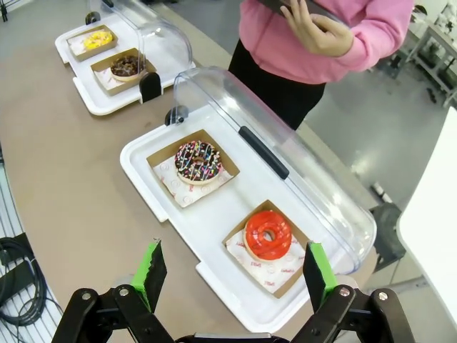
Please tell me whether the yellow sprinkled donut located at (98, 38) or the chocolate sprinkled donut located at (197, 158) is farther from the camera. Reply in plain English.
Out of the yellow sprinkled donut located at (98, 38) and the chocolate sprinkled donut located at (197, 158), the one further from the camera is the yellow sprinkled donut.
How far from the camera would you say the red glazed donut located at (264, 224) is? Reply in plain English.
The red glazed donut located at (264, 224) is at a depth of 46.5cm.
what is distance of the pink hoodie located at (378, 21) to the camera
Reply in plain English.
From where the picture was taken, the pink hoodie located at (378, 21) is about 43.9cm away.
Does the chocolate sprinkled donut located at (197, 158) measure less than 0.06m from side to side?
no
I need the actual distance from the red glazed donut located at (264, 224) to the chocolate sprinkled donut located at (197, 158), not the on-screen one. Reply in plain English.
The distance from the red glazed donut located at (264, 224) to the chocolate sprinkled donut located at (197, 158) is 18.6cm.
